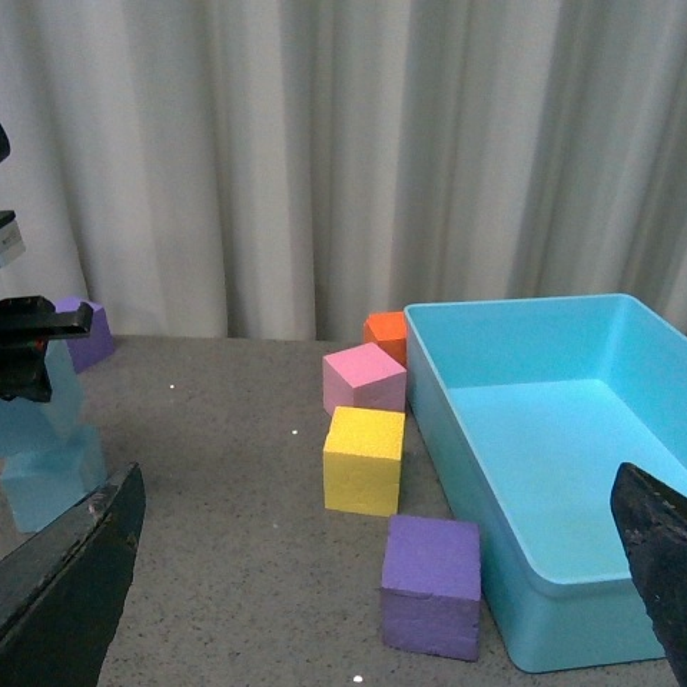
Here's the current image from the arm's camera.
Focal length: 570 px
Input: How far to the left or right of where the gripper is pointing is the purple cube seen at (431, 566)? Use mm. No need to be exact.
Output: 59 mm right
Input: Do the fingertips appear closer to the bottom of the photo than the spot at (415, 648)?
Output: no
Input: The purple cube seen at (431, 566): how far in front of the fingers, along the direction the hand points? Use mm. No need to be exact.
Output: 156 mm
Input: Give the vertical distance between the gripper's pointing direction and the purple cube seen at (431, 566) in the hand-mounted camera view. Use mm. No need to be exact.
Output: 215 mm down
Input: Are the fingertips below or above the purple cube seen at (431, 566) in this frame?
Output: above
